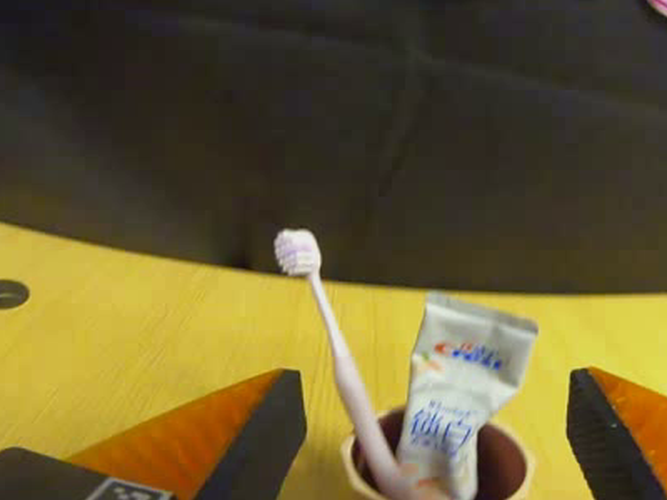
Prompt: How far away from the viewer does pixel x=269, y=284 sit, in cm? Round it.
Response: 51 centimetres

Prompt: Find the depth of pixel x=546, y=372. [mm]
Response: 401 millimetres

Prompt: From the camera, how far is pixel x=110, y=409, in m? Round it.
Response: 0.32 metres

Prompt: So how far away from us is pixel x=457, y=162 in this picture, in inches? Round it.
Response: 16 inches

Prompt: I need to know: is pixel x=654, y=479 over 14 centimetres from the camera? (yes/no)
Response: no

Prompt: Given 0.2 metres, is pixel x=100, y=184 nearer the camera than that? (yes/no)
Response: no

